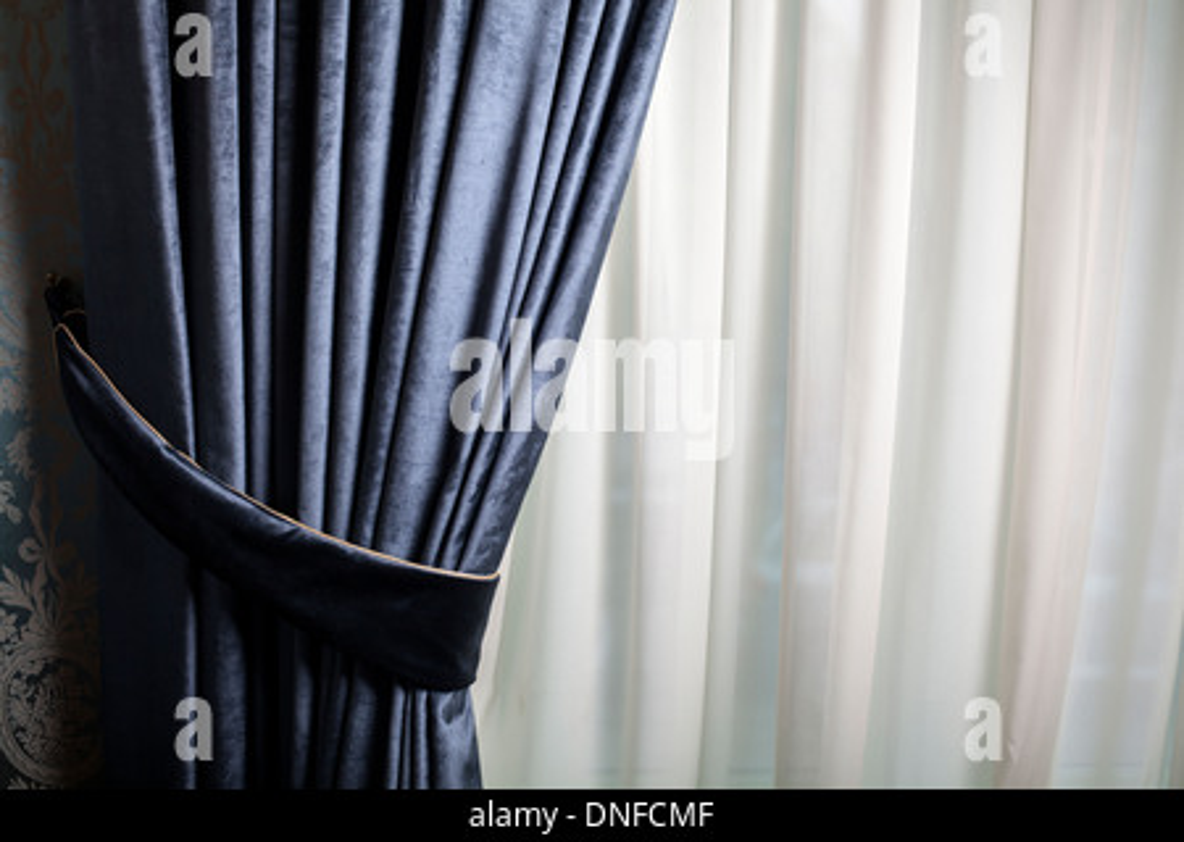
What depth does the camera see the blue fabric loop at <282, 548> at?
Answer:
Approx. 34.8 inches.
